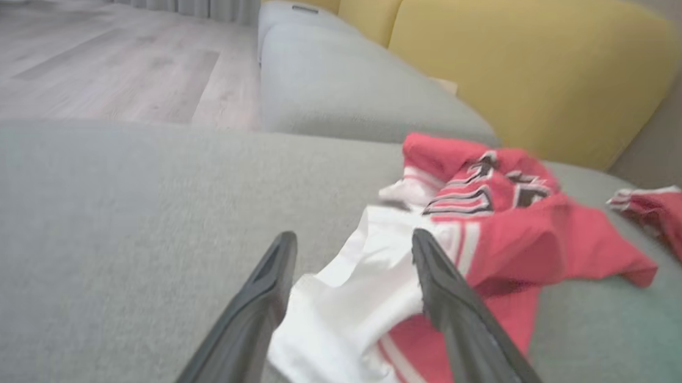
<question>What's the depth of pixel 518,218 in this frame? Answer in a sentence.</question>
<answer>The estimated depth of pixel 518,218 from the camera is 0.173 meters.</answer>
<question>Depth comparison between the smooth yellow backrest located at 542,61 and pixel 493,355: which is farther? Answer in a sentence.</question>
<answer>Looking at the smooth yellow backrest located at 542,61 and pixel 493,355, the one further back is the smooth yellow backrest located at 542,61.</answer>
<question>closer one? pixel 177,146 / pixel 43,76
Answer in a sentence.</question>
<answer>In this photo, of pixel 177,146 and pixel 43,76, the one closer to the camera is pixel 177,146.</answer>
<question>I'm wondering how far pixel 518,218 is from the smooth yellow backrest located at 542,61. Answer in a sentence.</question>
<answer>Pixel 518,218 lies at a distance from the smooth yellow backrest located at 542,61 of about 0.730 meters.</answer>
<question>which of pixel 63,41 and pixel 42,153 does the camera see from farther away
Answer in a sentence.</question>
<answer>Between pixel 63,41 and pixel 42,153, the one lying at greater depth is pixel 63,41.</answer>
<question>Pixel 499,90: more than 0.4 meters from the lens or not?</question>
<answer>Yes</answer>
<question>Taking depth into account, what's the distance between pixel 42,153 and pixel 63,41? Answer in a sentence.</question>
<answer>The estimated distance from pixel 63,41 to pixel 42,153 is 2.090 meters.</answer>
